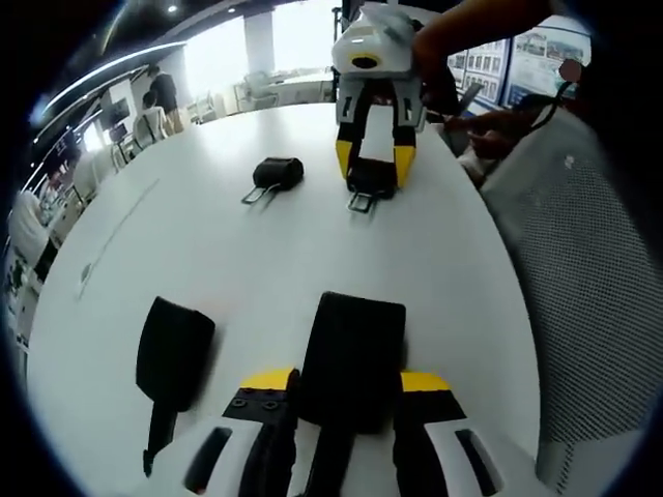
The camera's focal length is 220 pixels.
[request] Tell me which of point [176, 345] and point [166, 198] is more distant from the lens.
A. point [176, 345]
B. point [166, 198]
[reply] B
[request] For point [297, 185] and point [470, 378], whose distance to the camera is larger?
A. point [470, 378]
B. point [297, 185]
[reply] B
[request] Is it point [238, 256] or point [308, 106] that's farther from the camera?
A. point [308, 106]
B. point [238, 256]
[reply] A
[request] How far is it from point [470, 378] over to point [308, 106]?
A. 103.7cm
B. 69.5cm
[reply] B
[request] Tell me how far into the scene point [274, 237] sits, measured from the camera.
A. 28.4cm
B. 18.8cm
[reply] B
